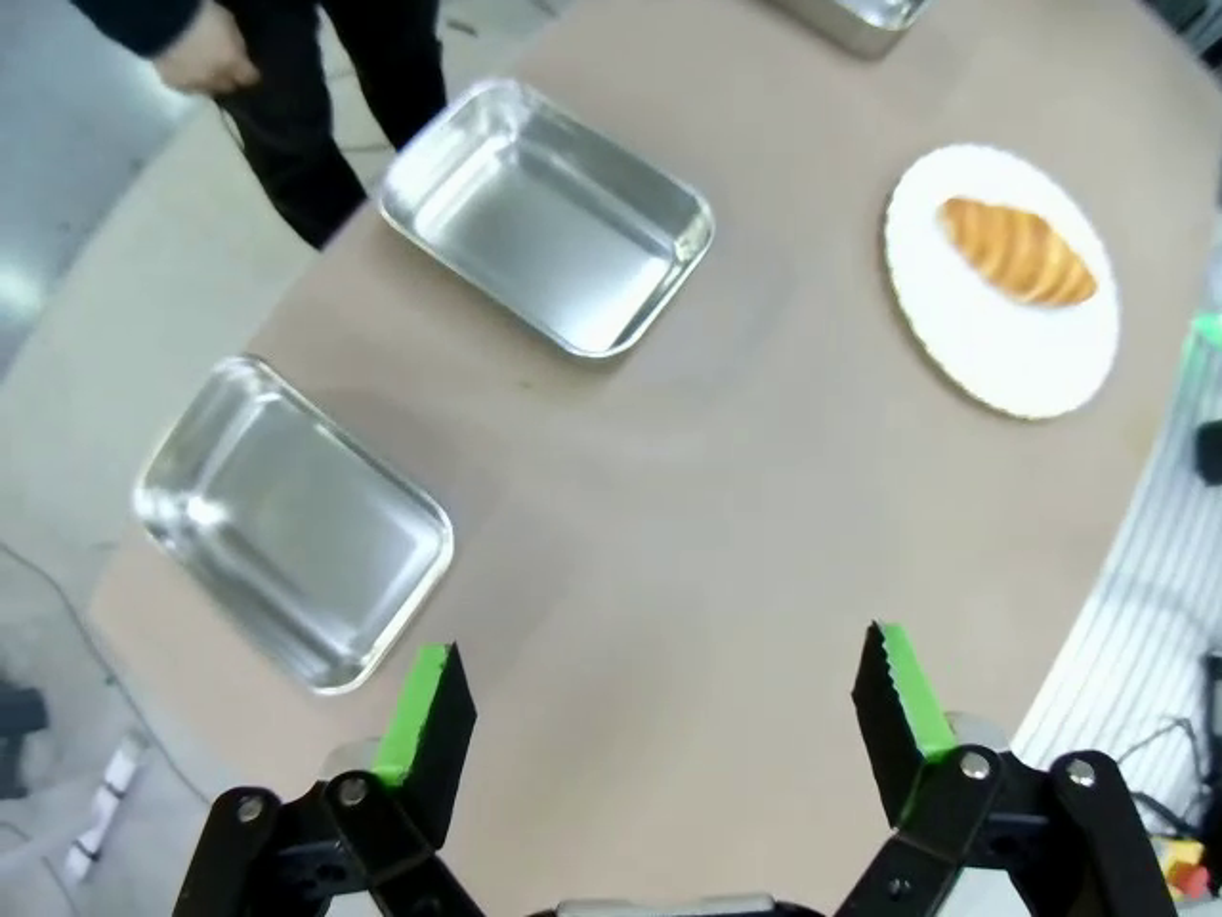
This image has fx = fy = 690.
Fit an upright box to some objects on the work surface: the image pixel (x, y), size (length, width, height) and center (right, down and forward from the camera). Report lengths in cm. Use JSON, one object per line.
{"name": "silver metal tray", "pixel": [321, 554], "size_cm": [18.6, 13.1, 4.4], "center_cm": [-19.3, 3.9, 38.4]}
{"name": "silver metal tray", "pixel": [550, 218], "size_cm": [18.8, 12.0, 4.7], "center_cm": [-4.1, -15.4, 41.9]}

